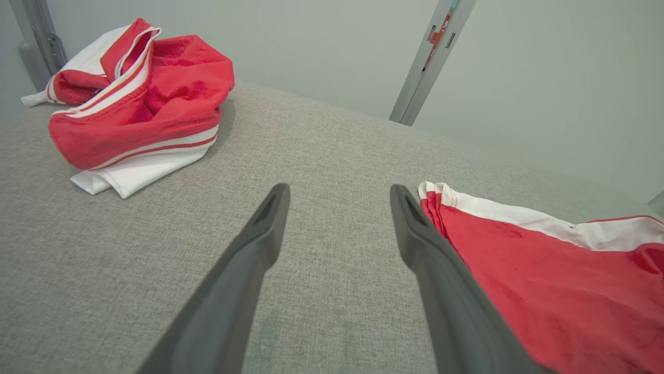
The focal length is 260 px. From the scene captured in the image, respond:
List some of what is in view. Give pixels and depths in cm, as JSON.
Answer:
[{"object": "garment", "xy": [544, 281], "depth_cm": 19.9}]

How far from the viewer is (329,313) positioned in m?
0.163

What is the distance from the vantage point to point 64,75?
24.9 centimetres

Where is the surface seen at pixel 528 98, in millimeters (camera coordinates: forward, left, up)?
(673, -536, 217)

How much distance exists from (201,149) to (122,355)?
0.157 meters

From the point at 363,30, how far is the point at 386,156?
438mm

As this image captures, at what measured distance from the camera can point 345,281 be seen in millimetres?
181

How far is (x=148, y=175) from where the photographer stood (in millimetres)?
197

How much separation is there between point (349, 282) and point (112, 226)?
0.557 ft

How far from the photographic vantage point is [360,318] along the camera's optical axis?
16.6 centimetres

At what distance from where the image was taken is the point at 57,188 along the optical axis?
0.179m

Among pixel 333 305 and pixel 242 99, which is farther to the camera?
pixel 242 99

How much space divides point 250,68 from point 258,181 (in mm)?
556

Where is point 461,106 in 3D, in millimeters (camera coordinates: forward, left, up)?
(701, -363, 202)

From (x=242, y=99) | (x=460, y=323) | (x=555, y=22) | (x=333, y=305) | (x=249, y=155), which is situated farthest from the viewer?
(x=555, y=22)

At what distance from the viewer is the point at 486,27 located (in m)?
0.581

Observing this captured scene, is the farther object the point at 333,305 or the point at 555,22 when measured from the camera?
the point at 555,22

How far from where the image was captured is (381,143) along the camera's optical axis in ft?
1.116
